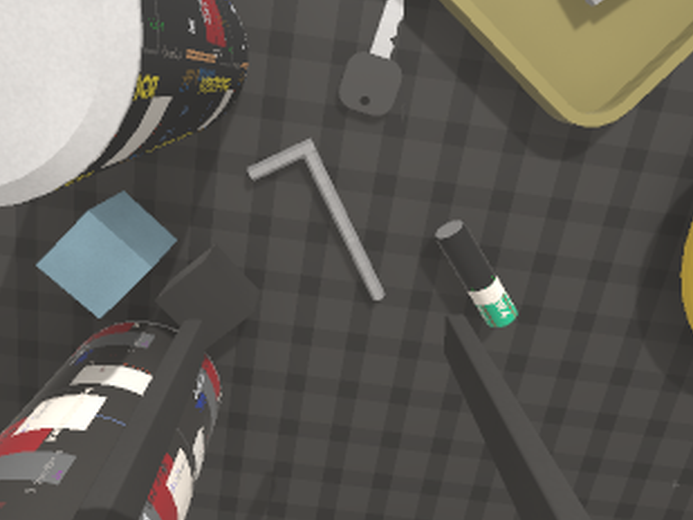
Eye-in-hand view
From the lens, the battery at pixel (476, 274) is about 0.20m away.
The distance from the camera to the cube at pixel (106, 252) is 0.17m.
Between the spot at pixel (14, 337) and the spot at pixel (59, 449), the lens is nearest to the spot at pixel (59, 449).
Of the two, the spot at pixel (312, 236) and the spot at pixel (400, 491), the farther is the spot at pixel (400, 491).
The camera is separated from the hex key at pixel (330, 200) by 0.20m.
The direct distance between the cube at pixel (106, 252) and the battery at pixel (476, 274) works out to 0.15m.
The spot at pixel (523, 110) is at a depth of 0.19m.
